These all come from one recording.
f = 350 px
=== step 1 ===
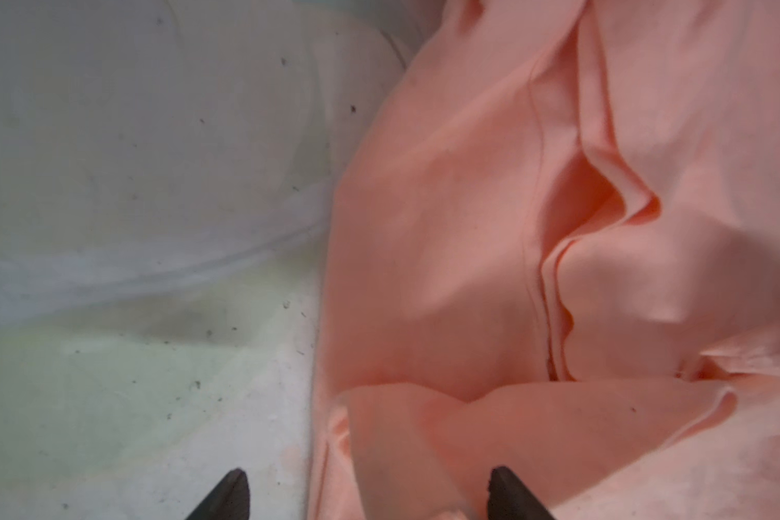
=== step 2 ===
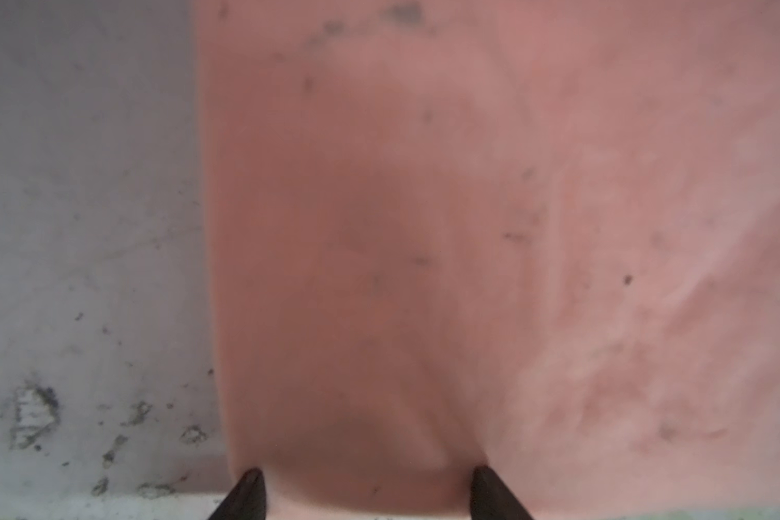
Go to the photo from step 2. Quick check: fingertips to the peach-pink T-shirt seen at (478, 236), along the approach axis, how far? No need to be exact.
2 centimetres
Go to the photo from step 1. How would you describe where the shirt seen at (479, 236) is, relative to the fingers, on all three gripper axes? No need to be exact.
right 4 centimetres, then up 5 centimetres, then forward 6 centimetres
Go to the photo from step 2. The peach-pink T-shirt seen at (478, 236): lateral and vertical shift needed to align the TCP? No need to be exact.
right 3 centimetres, then up 6 centimetres
